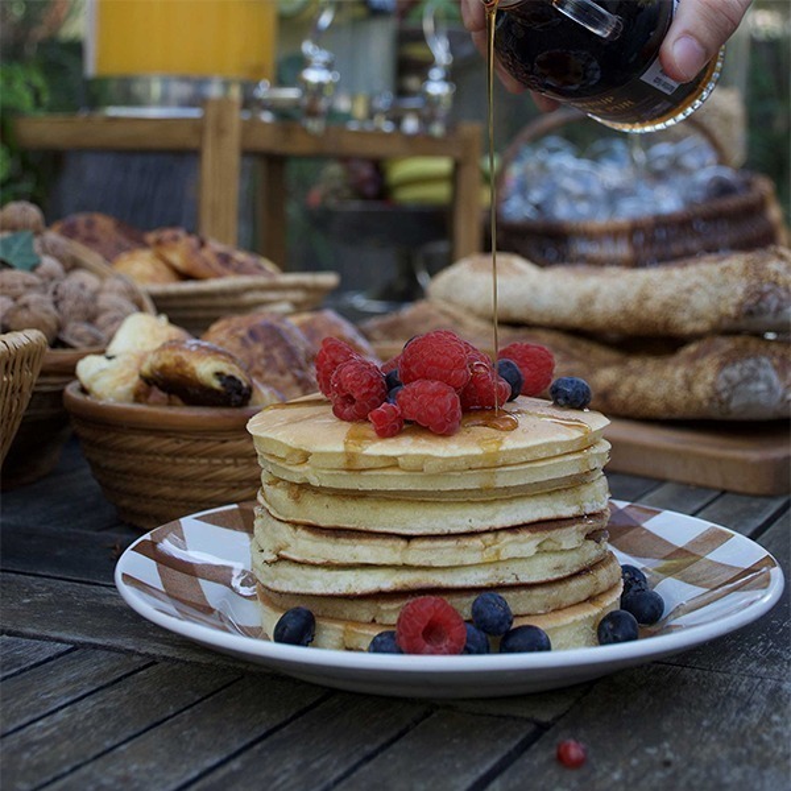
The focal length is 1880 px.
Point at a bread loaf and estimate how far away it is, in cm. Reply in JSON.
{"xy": [632, 294], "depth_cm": 124.5}
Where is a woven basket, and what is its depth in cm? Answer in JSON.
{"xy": [647, 231], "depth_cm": 176.8}
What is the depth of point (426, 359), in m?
0.790
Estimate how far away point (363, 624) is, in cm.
77.7
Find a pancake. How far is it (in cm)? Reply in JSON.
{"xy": [551, 622], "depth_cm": 77.8}
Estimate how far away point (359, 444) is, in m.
0.767
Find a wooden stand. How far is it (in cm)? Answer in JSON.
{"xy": [268, 153], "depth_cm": 161.4}
